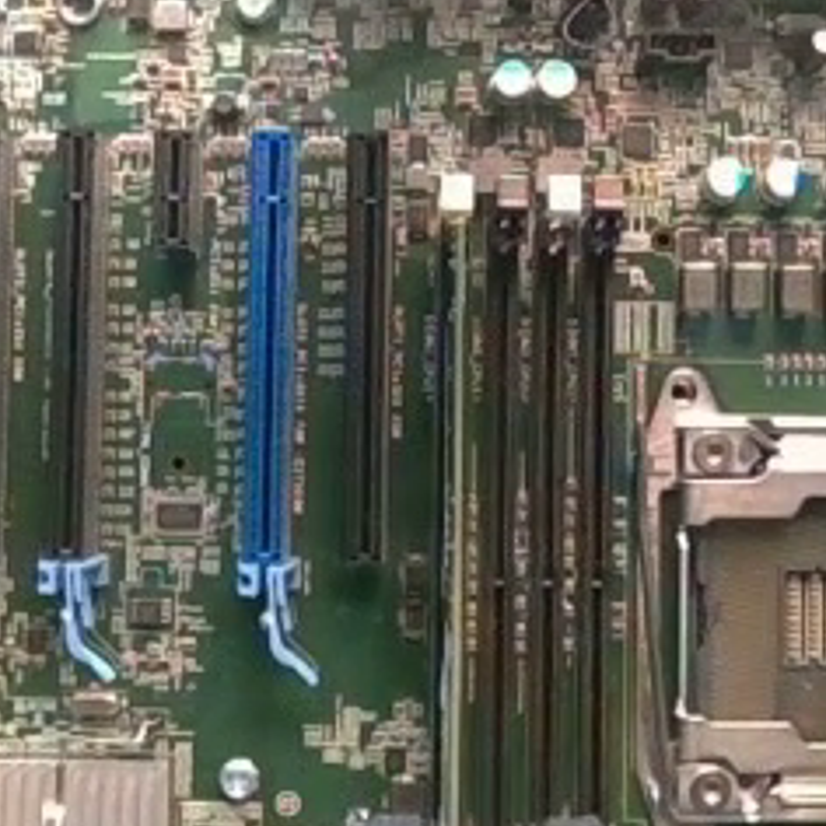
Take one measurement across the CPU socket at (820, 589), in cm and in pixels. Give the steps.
True size ≈ 8.4 cm
Endpoints: (820, 418), (820, 824)
Size in pixels = 824 − 418 = 406 px
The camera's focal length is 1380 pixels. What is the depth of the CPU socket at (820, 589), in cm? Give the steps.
Distance = focal length × true size / size in pixels = 1380 × 8.4 / 406 = 28.6 cm
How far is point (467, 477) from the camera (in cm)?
29.2
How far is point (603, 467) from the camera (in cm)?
29.3
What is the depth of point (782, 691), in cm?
29.0
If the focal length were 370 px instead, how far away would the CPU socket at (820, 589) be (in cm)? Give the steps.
Distance = focal length × true size / size in pixels = 370 × 8.4 / 406 = 7.7 cm
